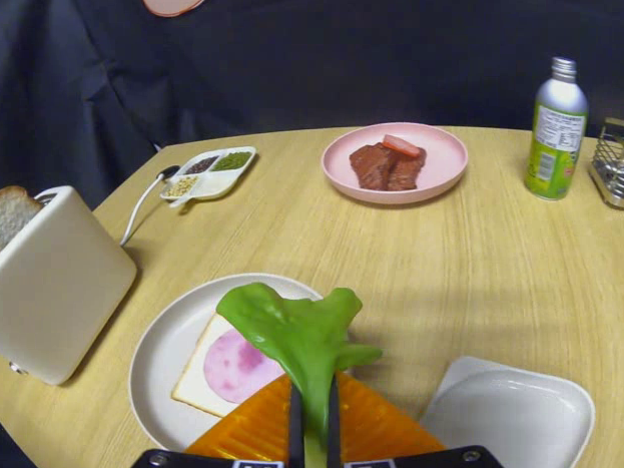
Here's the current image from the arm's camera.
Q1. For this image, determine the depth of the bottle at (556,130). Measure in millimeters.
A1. 250 mm.

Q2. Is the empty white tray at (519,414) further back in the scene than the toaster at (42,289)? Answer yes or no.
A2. no

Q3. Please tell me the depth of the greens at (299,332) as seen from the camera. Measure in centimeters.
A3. Roughly 15 cm from the viewpoint.

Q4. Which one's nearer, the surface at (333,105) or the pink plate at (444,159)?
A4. The pink plate at (444,159) is closer.

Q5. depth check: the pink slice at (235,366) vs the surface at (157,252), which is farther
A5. The surface at (157,252) is farther.

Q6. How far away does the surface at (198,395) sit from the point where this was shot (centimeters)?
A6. Close to 20 cm.

